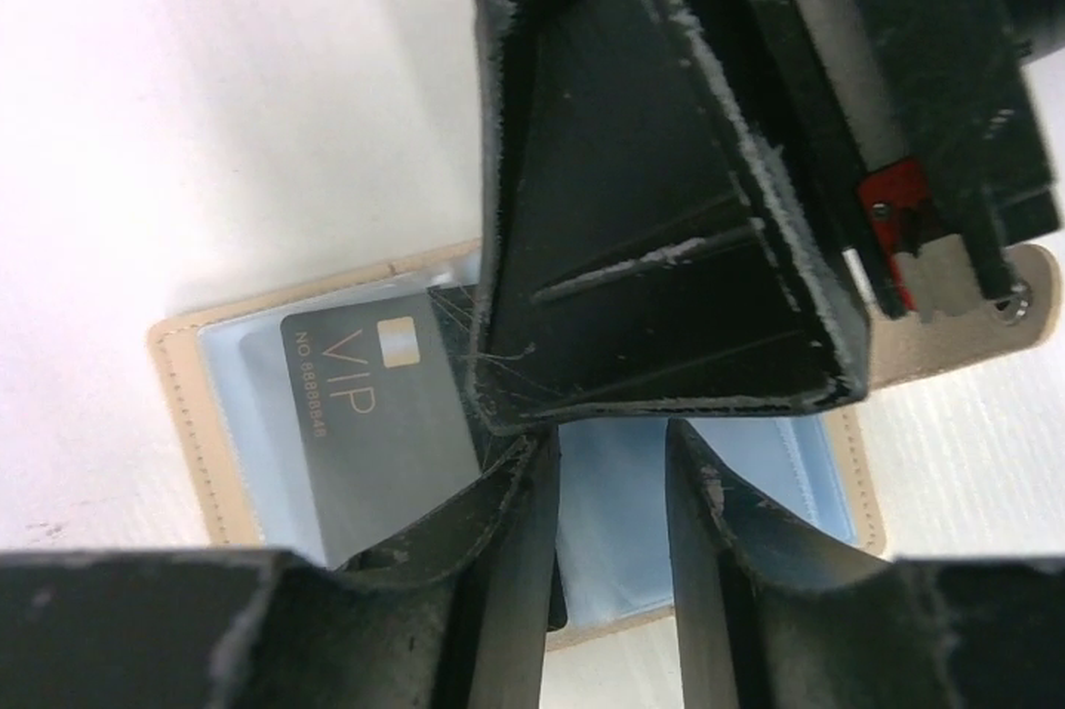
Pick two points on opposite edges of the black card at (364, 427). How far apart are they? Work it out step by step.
True span: about 3.8 cm
Opposite edges: (302, 440), (460, 407)
Span in the image = sqrt((460 - 302)^2 + (440 - 407)^2) = 161 px
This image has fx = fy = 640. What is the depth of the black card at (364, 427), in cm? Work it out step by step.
Distance = focal length * true span / span in the image = 640 * 3.8 / 161 = 15.1 cm
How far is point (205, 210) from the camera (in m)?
0.15
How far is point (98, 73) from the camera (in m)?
0.15
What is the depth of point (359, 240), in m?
0.16
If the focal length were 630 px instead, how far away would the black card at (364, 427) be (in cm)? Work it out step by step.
Distance = focal length * true span / span in the image = 630 * 3.8 / 161 = 14.9 cm
